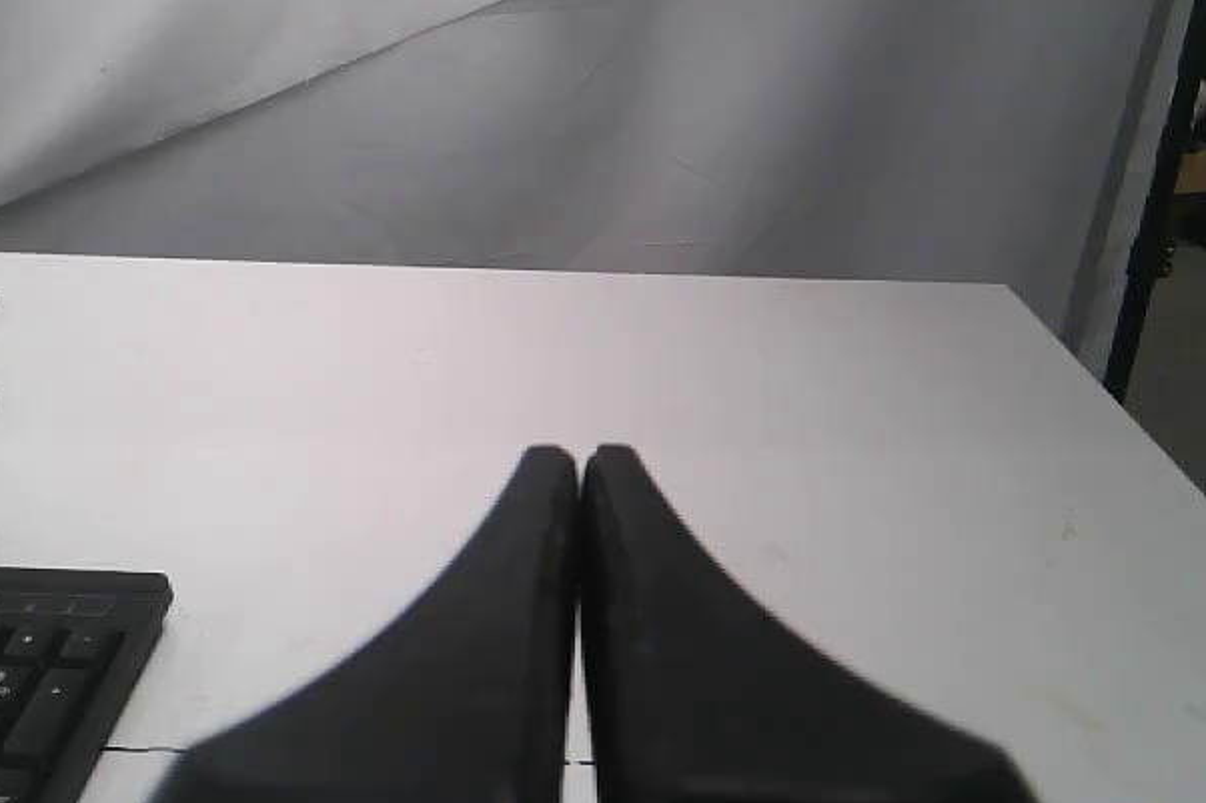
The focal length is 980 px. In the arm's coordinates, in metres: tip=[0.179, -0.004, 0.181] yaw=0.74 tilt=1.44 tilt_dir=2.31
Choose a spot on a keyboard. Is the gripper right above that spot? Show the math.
Keyboard: at (23, 683)
Going straight down, the gripper lands: below the image
Gap right in the image ≈ -0.167 m
Gap up in the image ≈ 0.138 m
Image right, in the arm's axes = (cos(yaw), sin(yaw)) = (cos(0.74), sin(0.74)) = (0.738, 0.674)
Image up, in the arm's axes = (-sin(yaw), cos(yaw)) = (-0.674, 0.738)
Move = gap right × image right + gap up × image up = -0.167 × (0.738, 0.674) + 0.138 × (-0.674, 0.738) = (-0.216, -0.011) m
New position = tip + move = (0.179, -0.004) + (-0.216, -0.011) = (-0.037, -0.015) m
Length of the move = √((-0.216)² + (-0.011)²) = 0.216 m
Lined up (within 0.02 m)? 0.216 ≥ 0.02, so no
